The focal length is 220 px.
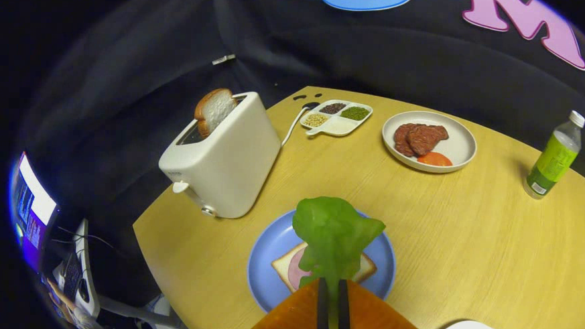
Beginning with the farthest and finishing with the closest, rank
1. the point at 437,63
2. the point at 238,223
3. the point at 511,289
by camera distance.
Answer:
the point at 437,63
the point at 238,223
the point at 511,289

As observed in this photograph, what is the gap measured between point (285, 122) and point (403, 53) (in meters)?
0.402

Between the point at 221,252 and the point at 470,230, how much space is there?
1.362 ft

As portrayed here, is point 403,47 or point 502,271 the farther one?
point 403,47

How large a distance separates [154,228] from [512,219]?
2.484ft

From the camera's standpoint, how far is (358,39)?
54.1cm

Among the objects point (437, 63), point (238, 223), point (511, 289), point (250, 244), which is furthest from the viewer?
point (437, 63)

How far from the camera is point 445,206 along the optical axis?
0.281 m

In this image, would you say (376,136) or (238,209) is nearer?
(238,209)

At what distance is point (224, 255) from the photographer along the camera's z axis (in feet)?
1.115

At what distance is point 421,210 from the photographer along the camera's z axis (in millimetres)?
292

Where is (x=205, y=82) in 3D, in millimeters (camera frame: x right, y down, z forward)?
(-405, -430, 876)

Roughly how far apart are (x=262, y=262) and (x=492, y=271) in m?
0.335

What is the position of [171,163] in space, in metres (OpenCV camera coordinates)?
(-0.187, -0.009, 0.301)

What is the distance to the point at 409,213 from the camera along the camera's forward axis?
295 millimetres

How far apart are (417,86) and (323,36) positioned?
35.4 cm

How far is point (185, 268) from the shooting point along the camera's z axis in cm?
34.3

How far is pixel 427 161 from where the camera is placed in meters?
0.349

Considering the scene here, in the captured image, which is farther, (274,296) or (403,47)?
(403,47)

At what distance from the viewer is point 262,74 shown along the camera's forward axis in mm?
951

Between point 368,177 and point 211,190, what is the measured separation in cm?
26.9

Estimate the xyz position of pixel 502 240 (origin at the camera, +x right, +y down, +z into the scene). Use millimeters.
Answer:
(311, 118, 195)

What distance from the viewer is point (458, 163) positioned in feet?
1.084
